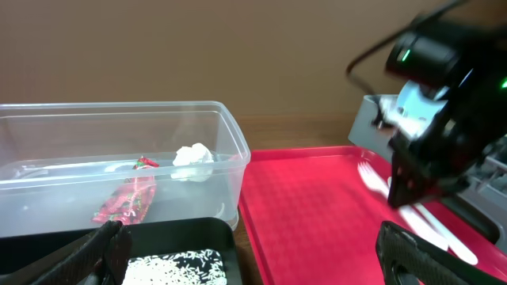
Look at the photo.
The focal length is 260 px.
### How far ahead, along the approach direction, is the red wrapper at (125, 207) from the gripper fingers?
~129 mm

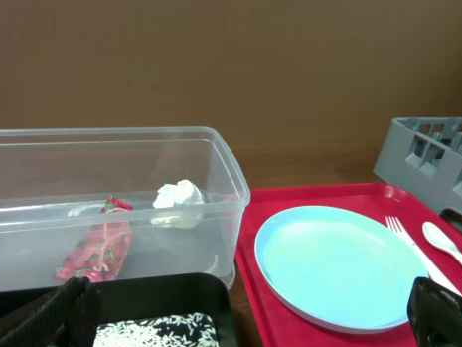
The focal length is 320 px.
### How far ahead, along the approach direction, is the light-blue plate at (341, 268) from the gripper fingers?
~204 mm

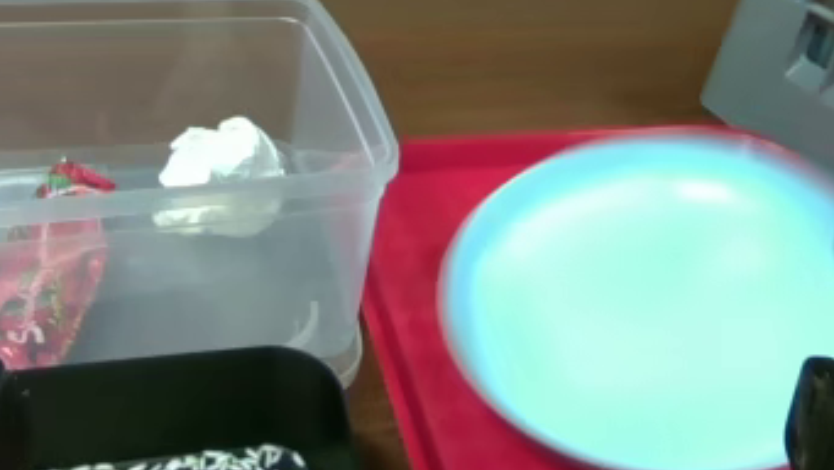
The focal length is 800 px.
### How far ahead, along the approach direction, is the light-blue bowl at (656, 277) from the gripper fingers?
~248 mm

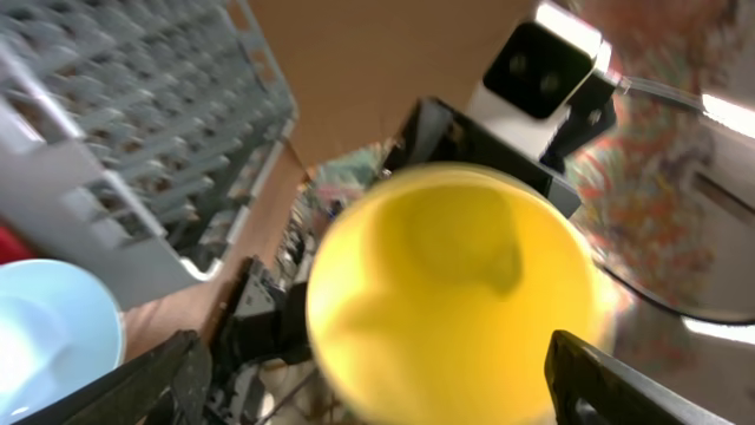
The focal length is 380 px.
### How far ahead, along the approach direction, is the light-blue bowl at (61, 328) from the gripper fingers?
~163 mm

